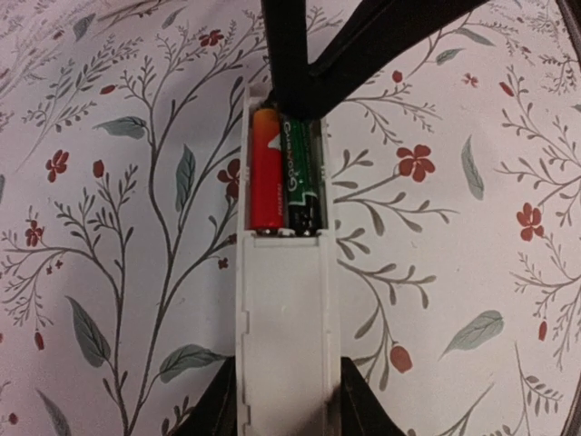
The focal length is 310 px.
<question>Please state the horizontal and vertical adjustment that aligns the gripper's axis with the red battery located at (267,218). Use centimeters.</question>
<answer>left 0.6 centimetres, up 4.7 centimetres</answer>
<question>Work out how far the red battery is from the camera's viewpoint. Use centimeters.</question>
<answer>about 9.0 centimetres</answer>
